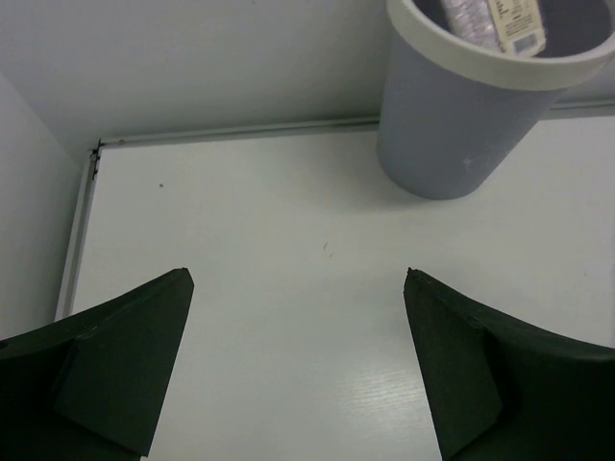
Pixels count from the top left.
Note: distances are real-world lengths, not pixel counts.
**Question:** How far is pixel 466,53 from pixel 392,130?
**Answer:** 18.5 centimeters

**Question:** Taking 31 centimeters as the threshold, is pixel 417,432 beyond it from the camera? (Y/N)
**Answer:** Y

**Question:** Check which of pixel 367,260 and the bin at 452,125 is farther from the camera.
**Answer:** pixel 367,260

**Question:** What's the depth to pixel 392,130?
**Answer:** 53.5 centimeters

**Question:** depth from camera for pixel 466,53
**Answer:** 35.5 centimeters

